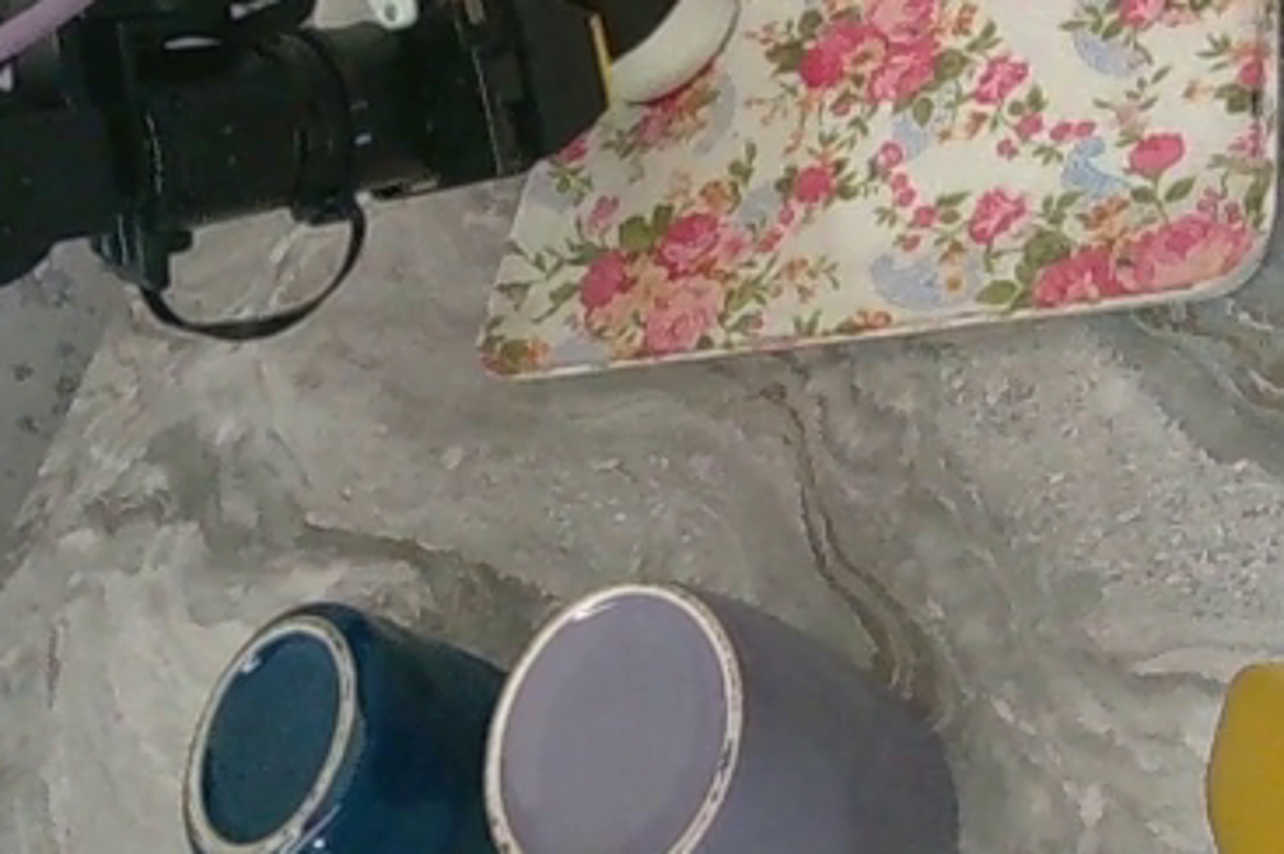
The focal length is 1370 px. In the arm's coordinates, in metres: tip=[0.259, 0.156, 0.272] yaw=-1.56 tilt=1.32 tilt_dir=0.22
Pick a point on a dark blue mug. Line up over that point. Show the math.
Dark blue mug: at (334, 785)
Spot straight below the gripper: below the picture
Offset right in the picture: about -0.219 m
Offset up in the picture: about 0.115 m
Picture right, in the arm's axes = (cos(yaw), sin(yaw)) = (cos(-1.56), sin(-1.56)) = (0.011, -1.000)
Picture up, in the arm's axes = (-sin(yaw), cos(yaw)) = (1.000, 0.011)
Move = offset right * picture right + offset up * picture up = -0.219 * (0.011, -1.000) + 0.115 * (1.000, 0.011) = (0.113, 0.220) m
New position = tip + move = (0.259, 0.156) + (0.113, 0.220) = (0.372, 0.376) m
Distance to move = sqrt(0.113^2 + 0.220^2) = 0.247 m
Already lined up (within 0.02 m)? 0.247 >= 0.02, so no
